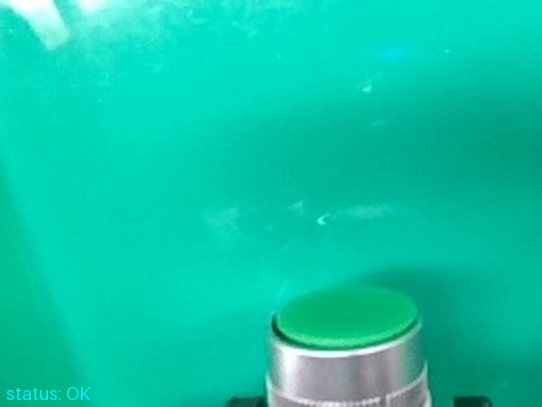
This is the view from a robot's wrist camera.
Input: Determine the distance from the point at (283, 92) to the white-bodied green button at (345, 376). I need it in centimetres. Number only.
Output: 6.5
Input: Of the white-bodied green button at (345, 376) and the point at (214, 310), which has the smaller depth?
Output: white-bodied green button at (345, 376)
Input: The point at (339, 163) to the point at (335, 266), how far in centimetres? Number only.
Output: 2.3
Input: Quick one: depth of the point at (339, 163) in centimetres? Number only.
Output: 17.0
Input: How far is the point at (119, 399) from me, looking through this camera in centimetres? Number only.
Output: 19.0
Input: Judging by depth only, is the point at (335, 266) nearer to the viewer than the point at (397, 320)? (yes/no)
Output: no
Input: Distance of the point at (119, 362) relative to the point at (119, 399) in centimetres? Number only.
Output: 0.9
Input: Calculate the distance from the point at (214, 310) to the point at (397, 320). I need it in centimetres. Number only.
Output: 5.6
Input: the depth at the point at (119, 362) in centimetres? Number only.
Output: 18.8
